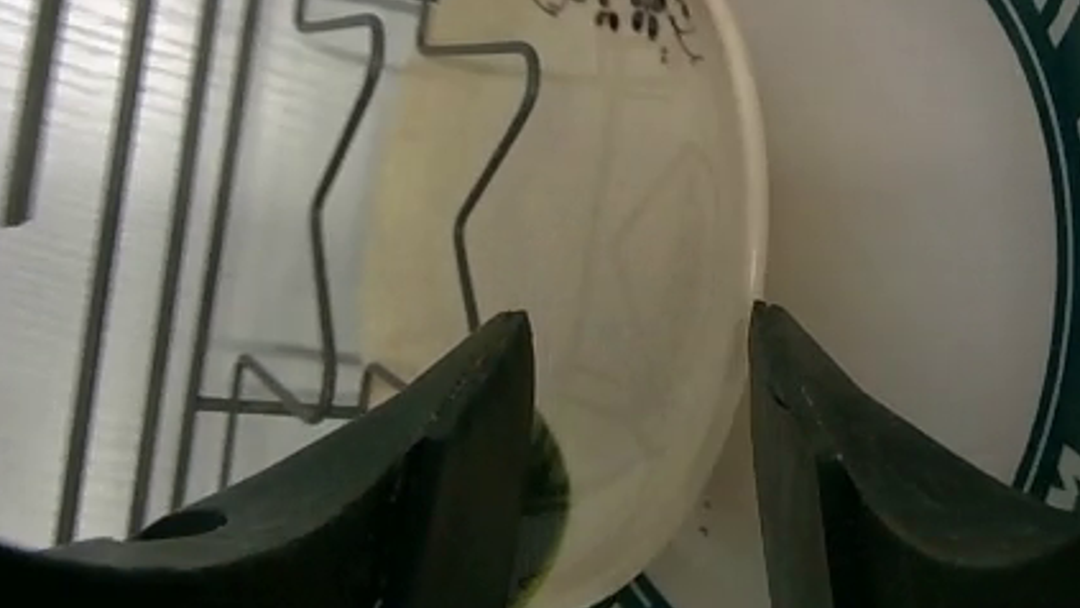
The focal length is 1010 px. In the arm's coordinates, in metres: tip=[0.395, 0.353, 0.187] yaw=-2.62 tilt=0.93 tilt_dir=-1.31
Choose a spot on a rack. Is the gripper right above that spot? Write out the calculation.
Rack: pixel (192, 392)
Going straight down, the gripper lands at: (572, 302)
Error right in the picture ≈ -0.076 m
Error up in the picture ≈ -0.029 m
Picture right, in the arm's axes = (cos(yaw), sin(yaw)) = (cos(-2.62), sin(-2.62)) = (-0.867, -0.498)
Picture up, in the arm's axes = (-sin(yaw), cos(yaw)) = (0.498, -0.867)
Move = error right × picture right + error up × picture up = -0.076 × (-0.867, -0.498) + (-0.029) × (0.498, -0.867) = (0.051, 0.063) m
Goal = tip + move = (0.395, 0.353) + (0.051, 0.063) = (0.446, 0.416) m
Length of the move = √(0.051² + 0.063²) = 0.081 m
Lined up (within 0.02 m)? 0.081 ≥ 0.02, so no
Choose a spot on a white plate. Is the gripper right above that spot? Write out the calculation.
White plate: pixel (616, 226)
Going straight down, the gripper lands at: (572, 302)
Error right in the picture ≈ 0.007 m
Error up in the picture ≈ 0.014 m
Picture right, in the arm's axes = (cos(yaw), sin(yaw)) = (cos(-2.62), sin(-2.62)) = (-0.867, -0.498)
Picture up, in the arm's axes = (-sin(yaw), cos(yaw)) = (0.498, -0.867)
Move = error right × picture right + error up × picture up = 0.007 × (-0.867, -0.498) + 0.014 × (0.498, -0.867) = (0.001, -0.016) m
Goal = tip + move = (0.395, 0.353) + (0.001, -0.016) = (0.396, 0.337) m
Length of the move = √(0.001² + (-0.016)²) = 0.016 m
Lined up (within 0.02 m)? 0.016 < 0.02, so yes
